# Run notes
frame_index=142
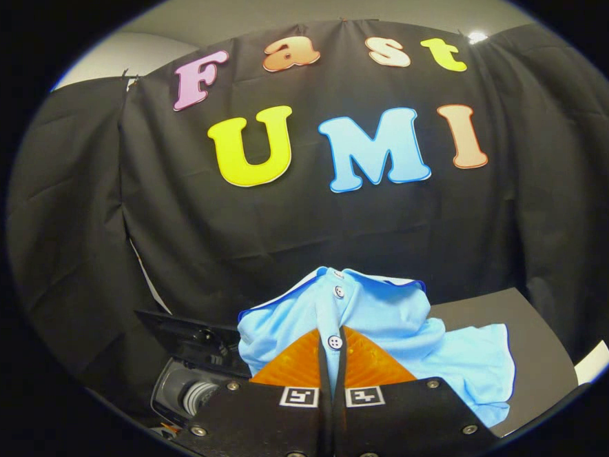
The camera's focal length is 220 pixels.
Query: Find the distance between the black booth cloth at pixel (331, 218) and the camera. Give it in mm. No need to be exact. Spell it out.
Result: seven hundred seventy-eight millimetres
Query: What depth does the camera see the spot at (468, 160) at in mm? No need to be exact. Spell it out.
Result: five hundred ninety-four millimetres
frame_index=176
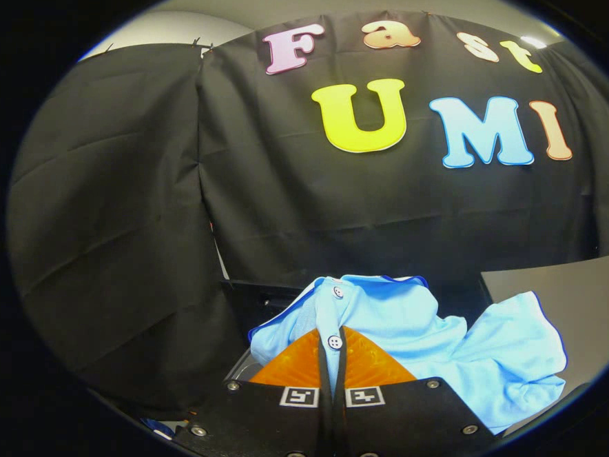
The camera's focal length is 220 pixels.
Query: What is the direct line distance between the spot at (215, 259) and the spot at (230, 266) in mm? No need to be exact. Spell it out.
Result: seventy-eight millimetres
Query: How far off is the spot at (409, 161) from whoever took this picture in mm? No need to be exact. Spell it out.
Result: six hundred forty-seven millimetres
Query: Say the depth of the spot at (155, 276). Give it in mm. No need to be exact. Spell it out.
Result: five hundred eighty-three millimetres
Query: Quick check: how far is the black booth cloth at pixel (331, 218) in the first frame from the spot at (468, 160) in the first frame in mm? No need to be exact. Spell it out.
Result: five hundred sixty-five millimetres
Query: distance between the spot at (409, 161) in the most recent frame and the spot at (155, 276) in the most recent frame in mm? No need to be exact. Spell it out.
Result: nine hundred forty-four millimetres
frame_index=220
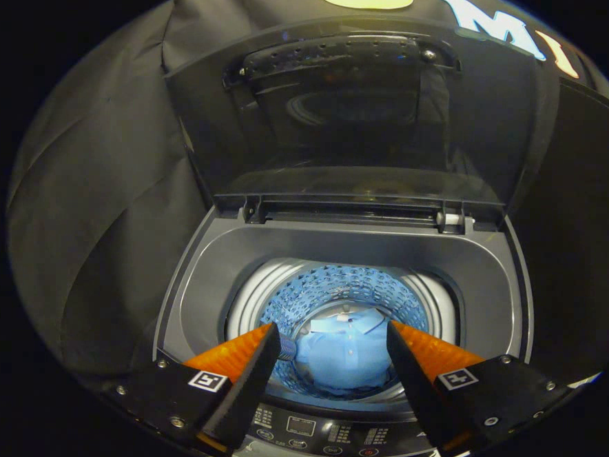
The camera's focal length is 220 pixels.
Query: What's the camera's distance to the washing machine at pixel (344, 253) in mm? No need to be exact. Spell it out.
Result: two hundred forty-six millimetres
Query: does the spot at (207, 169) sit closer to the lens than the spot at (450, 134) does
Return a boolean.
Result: false
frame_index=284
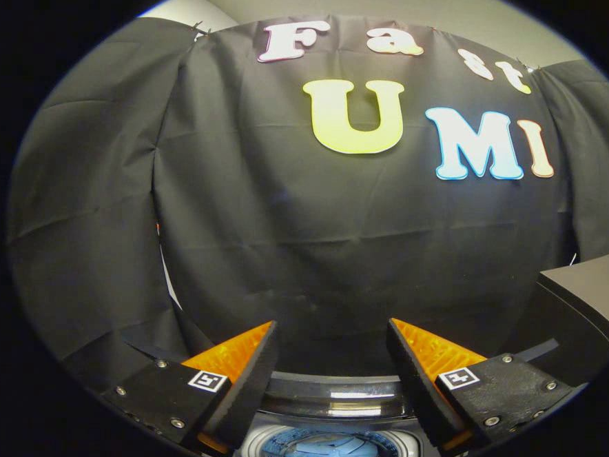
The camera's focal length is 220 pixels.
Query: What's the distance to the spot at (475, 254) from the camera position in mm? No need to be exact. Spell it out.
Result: five hundred eighty-three millimetres
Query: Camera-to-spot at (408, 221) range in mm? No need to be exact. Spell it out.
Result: six hundred twenty millimetres
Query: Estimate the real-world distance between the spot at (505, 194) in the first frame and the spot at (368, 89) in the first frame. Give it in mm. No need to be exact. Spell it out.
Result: six hundred ninety-eight millimetres
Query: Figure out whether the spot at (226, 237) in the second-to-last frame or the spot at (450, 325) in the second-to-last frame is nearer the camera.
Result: the spot at (450, 325) in the second-to-last frame
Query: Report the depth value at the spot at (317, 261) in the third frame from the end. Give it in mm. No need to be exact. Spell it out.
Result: eight hundred seventeen millimetres
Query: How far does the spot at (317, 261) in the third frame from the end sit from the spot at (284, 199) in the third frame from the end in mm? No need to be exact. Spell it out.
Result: two hundred eighty-six millimetres
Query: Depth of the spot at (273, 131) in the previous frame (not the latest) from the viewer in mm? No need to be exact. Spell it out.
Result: two hundred eleven millimetres
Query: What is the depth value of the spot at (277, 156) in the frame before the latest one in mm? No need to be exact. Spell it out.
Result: two hundred thirty-eight millimetres
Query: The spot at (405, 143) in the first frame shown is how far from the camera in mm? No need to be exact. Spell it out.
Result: six hundred forty millimetres
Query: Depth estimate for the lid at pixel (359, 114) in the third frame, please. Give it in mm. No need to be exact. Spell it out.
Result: one hundred seventy-four millimetres
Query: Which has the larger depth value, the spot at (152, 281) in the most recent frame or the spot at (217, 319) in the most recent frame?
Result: the spot at (217, 319) in the most recent frame
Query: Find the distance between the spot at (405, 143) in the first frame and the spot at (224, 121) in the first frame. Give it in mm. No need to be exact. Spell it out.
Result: six hundred sixty-four millimetres
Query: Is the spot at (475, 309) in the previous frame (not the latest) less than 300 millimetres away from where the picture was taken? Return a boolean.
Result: true
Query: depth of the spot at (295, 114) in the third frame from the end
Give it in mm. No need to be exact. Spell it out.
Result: six hundred eighty-seven millimetres
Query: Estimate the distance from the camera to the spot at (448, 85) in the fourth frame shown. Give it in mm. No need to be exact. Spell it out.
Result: five hundred six millimetres
